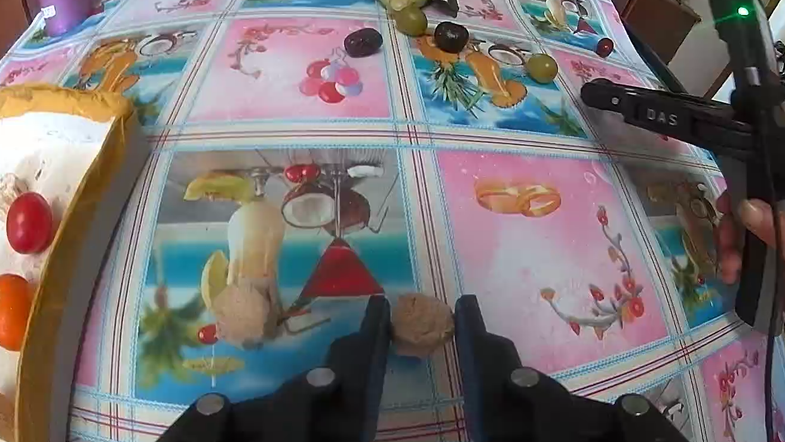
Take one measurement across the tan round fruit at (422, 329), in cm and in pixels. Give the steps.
Physical span ≈ 2.2 cm
Endpoints: (420, 292), (425, 356)
Span in pixels = √((425 − 420)² + (356 − 292)²) = 64 px
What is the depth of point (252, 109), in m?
0.193
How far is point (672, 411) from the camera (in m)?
0.142
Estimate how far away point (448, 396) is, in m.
0.134
